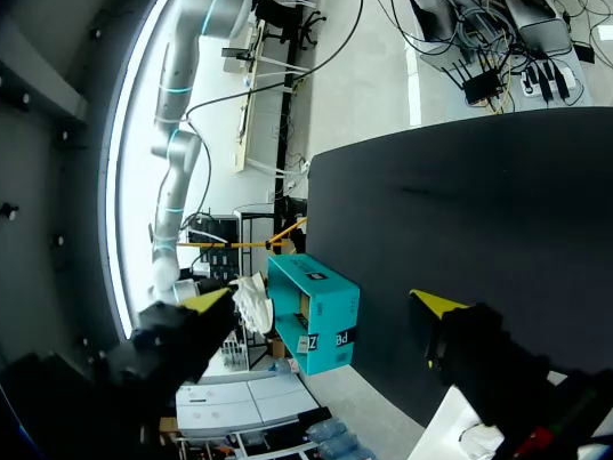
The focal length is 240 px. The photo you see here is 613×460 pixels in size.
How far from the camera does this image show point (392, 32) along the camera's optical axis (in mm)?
1325

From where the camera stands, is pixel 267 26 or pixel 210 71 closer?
pixel 267 26

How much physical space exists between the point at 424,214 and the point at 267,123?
3.336m

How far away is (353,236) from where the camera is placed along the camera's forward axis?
69.0 cm

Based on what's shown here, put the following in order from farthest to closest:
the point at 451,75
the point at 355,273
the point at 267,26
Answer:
the point at 267,26, the point at 451,75, the point at 355,273

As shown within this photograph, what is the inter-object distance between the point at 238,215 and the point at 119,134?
6.401ft

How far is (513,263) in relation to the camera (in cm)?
27.3

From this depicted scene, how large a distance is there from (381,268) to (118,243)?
340.6 cm

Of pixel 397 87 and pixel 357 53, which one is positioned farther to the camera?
pixel 357 53

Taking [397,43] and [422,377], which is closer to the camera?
[422,377]

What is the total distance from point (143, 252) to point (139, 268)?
0.806ft

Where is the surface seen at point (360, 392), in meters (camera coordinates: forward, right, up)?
(1.864, 0.482, -1.554)

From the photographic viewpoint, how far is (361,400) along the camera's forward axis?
1.838 metres

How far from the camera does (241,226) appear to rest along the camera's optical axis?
2898mm

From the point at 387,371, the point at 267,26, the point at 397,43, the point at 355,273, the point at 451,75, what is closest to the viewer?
the point at 387,371

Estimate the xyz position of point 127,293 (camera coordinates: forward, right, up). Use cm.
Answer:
(267.4, -258.9, -98.1)

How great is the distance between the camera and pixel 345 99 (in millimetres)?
2014

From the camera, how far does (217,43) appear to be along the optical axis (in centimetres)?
264.2

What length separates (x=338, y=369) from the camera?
221.7 centimetres

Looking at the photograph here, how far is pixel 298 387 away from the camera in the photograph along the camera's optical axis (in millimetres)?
2923

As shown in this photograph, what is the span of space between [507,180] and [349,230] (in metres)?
0.473

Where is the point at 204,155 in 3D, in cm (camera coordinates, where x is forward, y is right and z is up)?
(292.2, -137.9, 97.2)

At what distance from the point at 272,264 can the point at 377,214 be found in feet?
1.700
